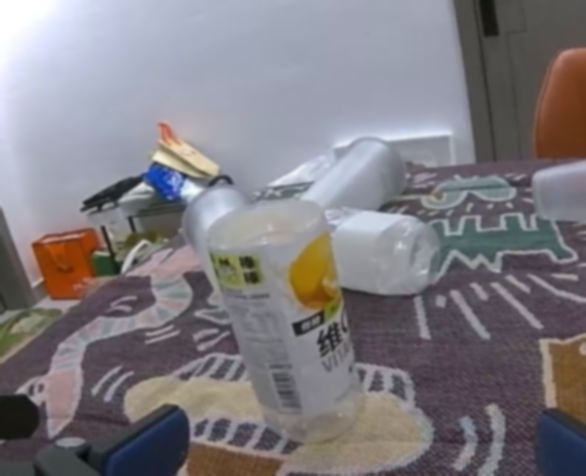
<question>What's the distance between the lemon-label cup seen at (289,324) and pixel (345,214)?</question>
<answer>approx. 8.5 inches</answer>
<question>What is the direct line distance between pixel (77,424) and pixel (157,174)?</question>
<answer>approx. 74.7 inches</answer>
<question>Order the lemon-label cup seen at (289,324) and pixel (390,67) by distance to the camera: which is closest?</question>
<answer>the lemon-label cup seen at (289,324)</answer>
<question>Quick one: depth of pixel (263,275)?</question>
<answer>approx. 9.9 inches</answer>
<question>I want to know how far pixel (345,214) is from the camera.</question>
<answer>approx. 18.2 inches</answer>
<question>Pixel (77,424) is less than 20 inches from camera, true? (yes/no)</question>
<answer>yes</answer>
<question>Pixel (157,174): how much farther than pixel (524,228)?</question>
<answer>approx. 65.6 inches</answer>
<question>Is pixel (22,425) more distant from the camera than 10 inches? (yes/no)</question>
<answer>no</answer>
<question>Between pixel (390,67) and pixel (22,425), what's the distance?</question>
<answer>approx. 74.3 inches</answer>
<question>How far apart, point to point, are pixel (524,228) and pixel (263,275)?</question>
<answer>approx. 13.8 inches</answer>
